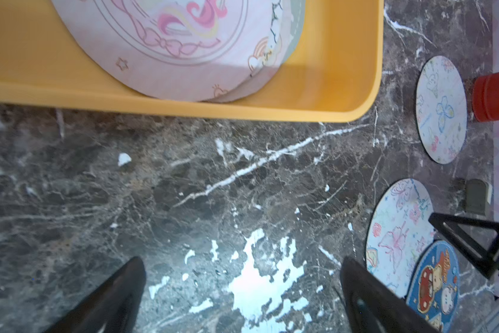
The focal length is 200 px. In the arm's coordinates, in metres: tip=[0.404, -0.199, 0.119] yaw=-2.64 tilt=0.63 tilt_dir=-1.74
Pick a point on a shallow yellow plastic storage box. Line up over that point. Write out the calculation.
Shallow yellow plastic storage box: at (25, 64)
Where the gripper would land: (195, 210)
Gap right in the image ~ -0.119 m
Gap up in the image ~ 0.108 m
Image right, in the arm's axes = (cos(yaw), sin(yaw)) = (cos(-2.64), sin(-2.64)) = (-0.877, -0.481)
Image up, in the arm's axes = (-sin(yaw), cos(yaw)) = (0.481, -0.877)
Move = gap right * image right + gap up * image up = -0.119 * (-0.877, -0.481) + 0.108 * (0.481, -0.877) = (0.156, -0.037) m
Goal = tip + move = (0.404, -0.199) + (0.156, -0.037) = (0.560, -0.236) m
Distance to move = sqrt(0.156**2 + (-0.037)**2) = 0.160 m
Already lined up (within 0.02 m)? 0.160 >= 0.02, so no
